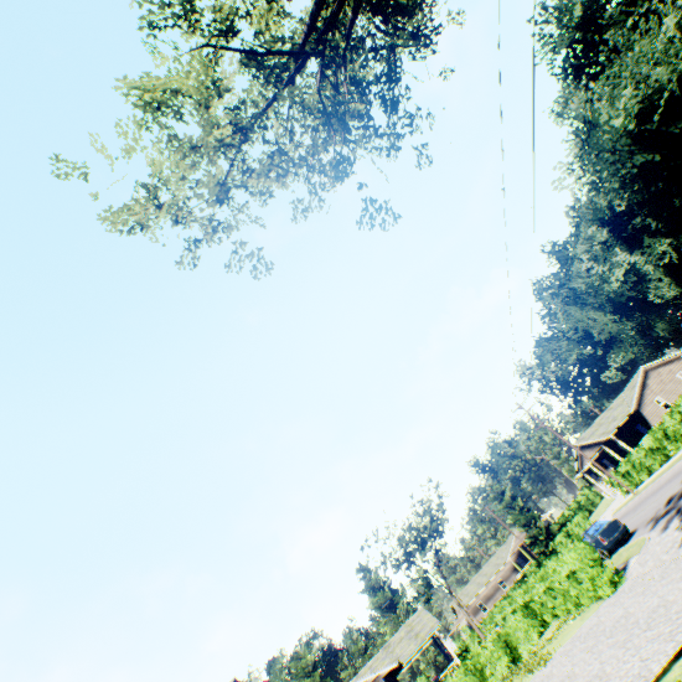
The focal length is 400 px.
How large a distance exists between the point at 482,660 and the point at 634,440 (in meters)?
35.7

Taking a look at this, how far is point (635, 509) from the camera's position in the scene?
2717 centimetres

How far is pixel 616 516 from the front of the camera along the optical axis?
32966 millimetres

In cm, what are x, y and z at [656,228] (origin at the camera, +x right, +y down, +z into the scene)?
(3988, -1418, 4757)

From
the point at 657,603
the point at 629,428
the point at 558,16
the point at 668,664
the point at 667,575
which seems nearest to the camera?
the point at 668,664

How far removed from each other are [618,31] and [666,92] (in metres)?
9.70

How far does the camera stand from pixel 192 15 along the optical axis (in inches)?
373

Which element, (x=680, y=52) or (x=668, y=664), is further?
(x=680, y=52)

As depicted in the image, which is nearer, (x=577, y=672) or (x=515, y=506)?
(x=577, y=672)

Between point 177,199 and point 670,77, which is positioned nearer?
point 177,199

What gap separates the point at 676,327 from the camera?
71.0 metres

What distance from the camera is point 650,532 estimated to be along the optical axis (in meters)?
18.0

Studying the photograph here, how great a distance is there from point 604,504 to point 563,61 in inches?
2364

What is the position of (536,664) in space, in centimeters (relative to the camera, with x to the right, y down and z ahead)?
(771, 1264, 1531)

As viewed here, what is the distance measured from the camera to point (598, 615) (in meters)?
14.4

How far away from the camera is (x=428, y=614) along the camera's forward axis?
36.1m

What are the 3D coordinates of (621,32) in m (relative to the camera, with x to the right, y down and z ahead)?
(30.57, -33.46, 40.89)

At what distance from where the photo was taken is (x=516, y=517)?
5452cm

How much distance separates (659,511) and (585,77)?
5837cm

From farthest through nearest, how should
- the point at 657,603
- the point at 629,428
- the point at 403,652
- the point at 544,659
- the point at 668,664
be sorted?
the point at 629,428
the point at 403,652
the point at 544,659
the point at 657,603
the point at 668,664

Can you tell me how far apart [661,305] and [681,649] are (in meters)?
84.7

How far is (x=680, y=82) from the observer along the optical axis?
35915 mm

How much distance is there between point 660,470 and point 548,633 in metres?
17.3
